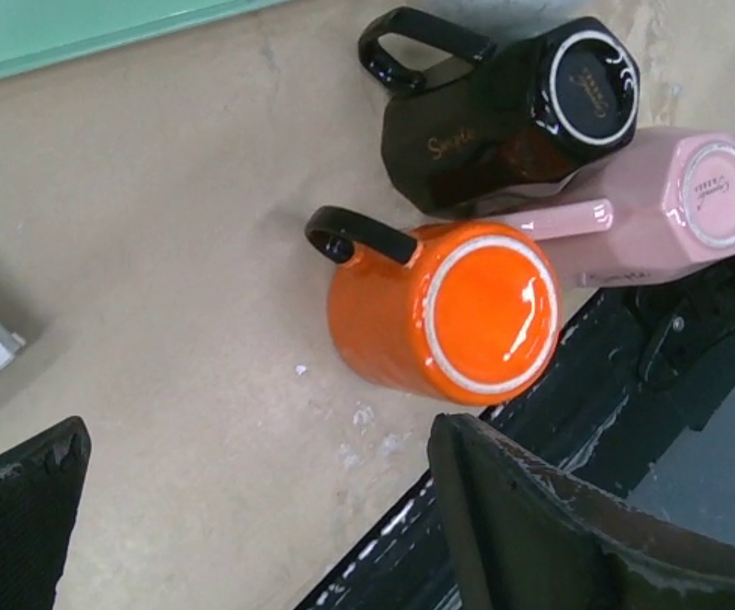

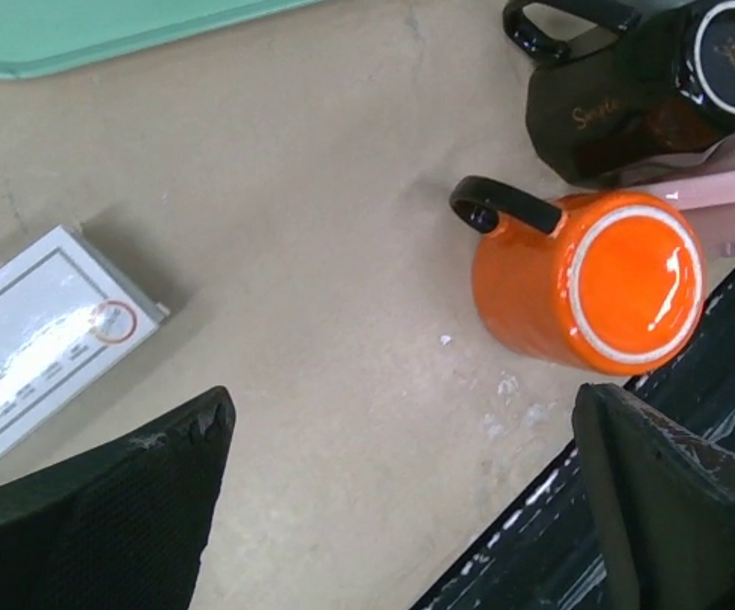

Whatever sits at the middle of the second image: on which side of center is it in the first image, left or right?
Left.
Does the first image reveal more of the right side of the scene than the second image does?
Yes.
